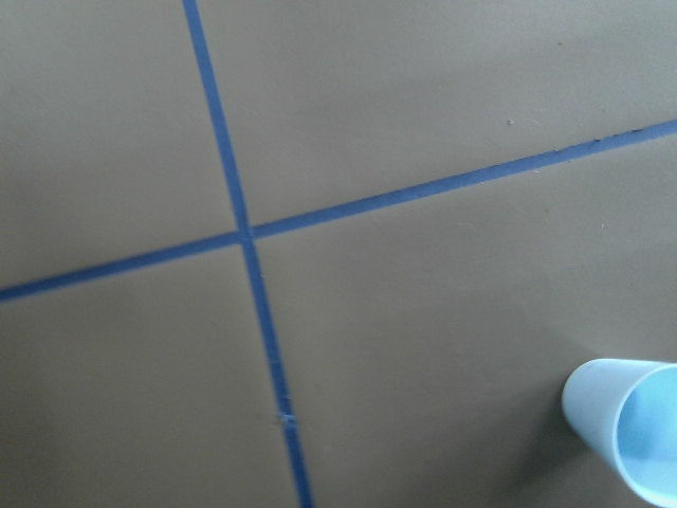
What's the distance to point x=392, y=266 from the camera position?

approx. 13.1 inches

the depth at point x=602, y=70?

approx. 13.6 inches

What's the distance to point x=163, y=310 from the camera position?

approx. 12.9 inches

